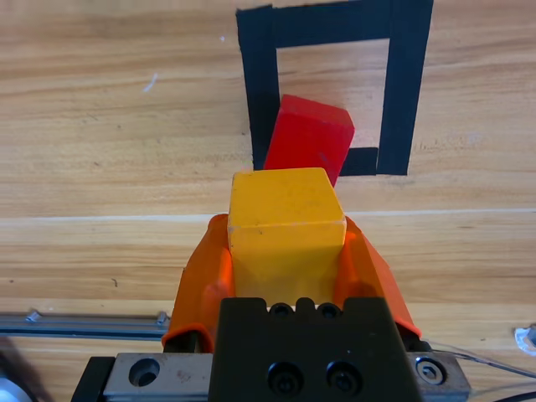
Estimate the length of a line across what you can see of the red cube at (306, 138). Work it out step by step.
Physical size ~ 4.1 cm
Edge pixels: (273, 130), (348, 150)
Size in the image = sqrt((348 - 273)**2 + (150 - 130)**2) = 78 px
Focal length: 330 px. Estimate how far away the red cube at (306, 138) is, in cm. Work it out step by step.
Depth = focal length * physical size / size in the image = 330 * 4.1 / 78 = 17.3 cm
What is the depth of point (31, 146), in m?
0.232
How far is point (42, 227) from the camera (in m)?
0.270
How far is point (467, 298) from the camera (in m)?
0.267
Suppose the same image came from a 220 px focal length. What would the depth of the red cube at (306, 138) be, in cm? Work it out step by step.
Depth = focal length * physical size / size in the image = 220 * 4.1 / 78 = 11.6 cm
